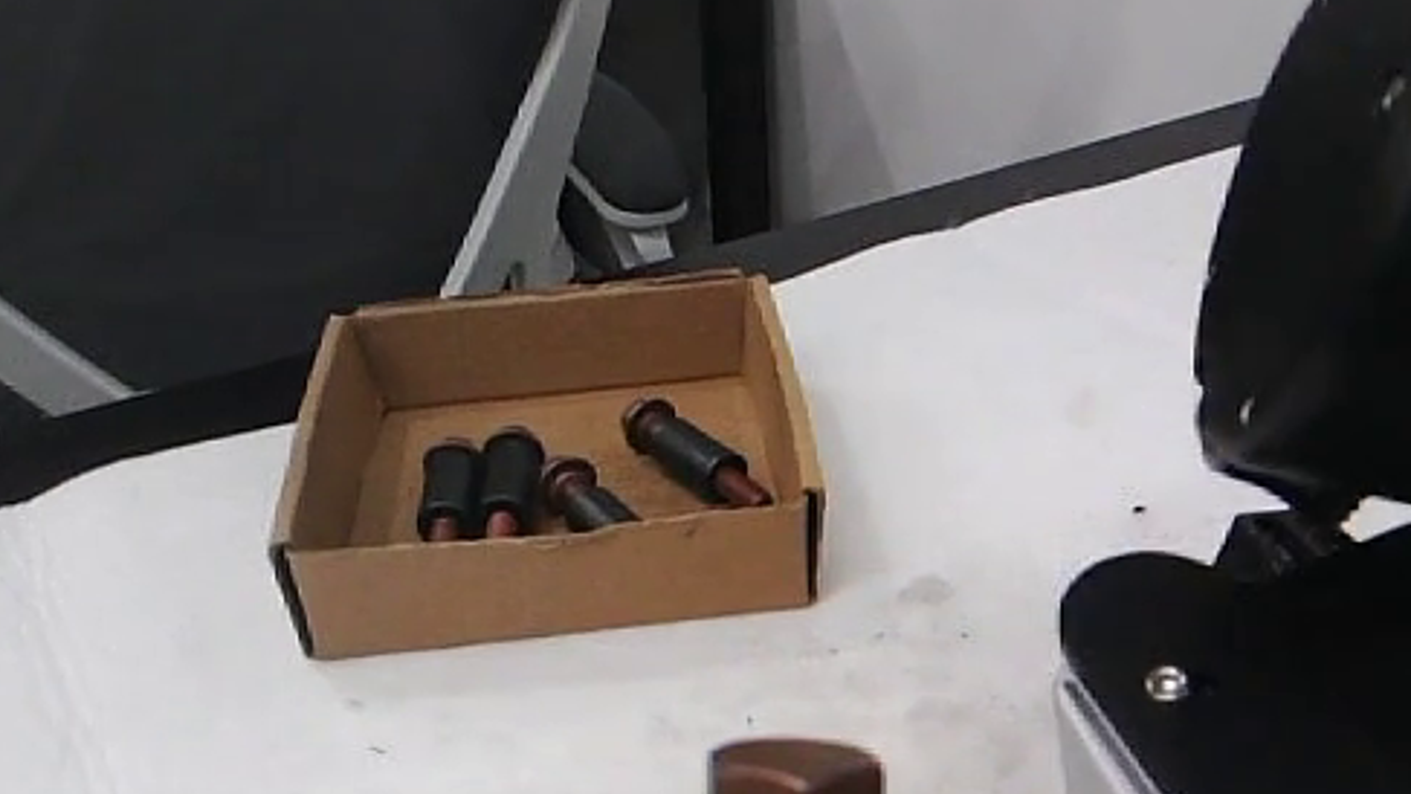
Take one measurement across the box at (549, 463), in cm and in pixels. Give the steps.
Actual size ≈ 15.3 cm
Endpoints: (281, 491), (811, 436)
Size in the image = √((811 - 281)² + (491 - 436)²) = 533 px
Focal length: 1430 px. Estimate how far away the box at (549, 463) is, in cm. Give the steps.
Depth = focal length · actual size / size in the image = 1430 · 15.3 / 533 = 41.0 cm
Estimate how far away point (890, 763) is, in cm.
36.6
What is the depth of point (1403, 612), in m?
0.190
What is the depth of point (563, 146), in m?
0.842
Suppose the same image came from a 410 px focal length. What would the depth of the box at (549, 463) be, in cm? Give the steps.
Depth = focal length · actual size / size in the image = 410 · 15.3 / 533 = 11.8 cm
